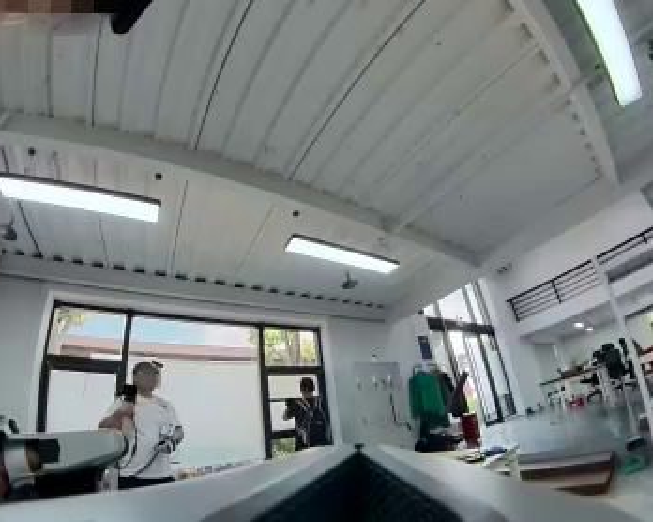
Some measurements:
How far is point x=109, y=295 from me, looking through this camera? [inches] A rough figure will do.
I'd say 109 inches.
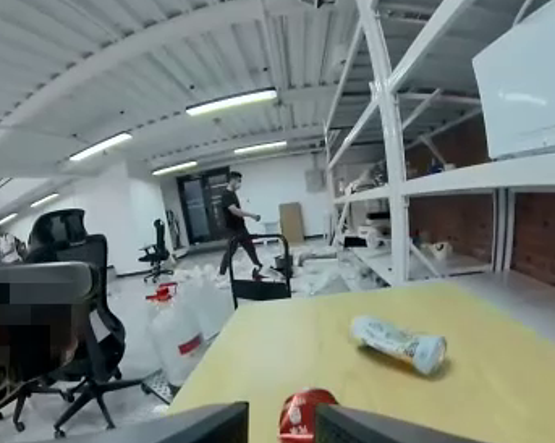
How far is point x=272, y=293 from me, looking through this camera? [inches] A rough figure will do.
I'd say 57 inches.
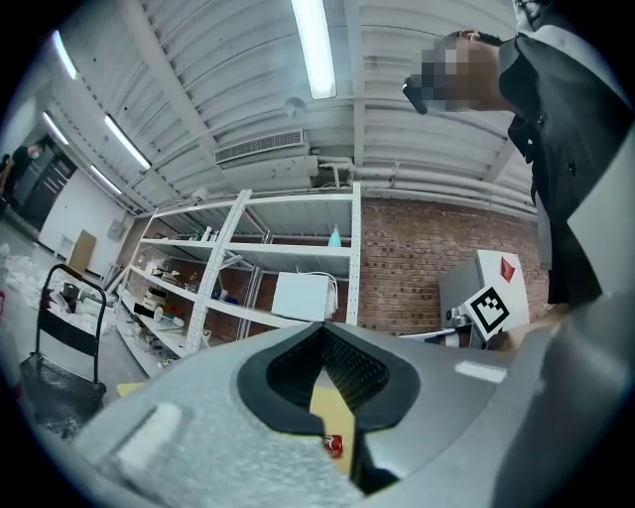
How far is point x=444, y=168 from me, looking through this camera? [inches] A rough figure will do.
I'd say 58 inches.
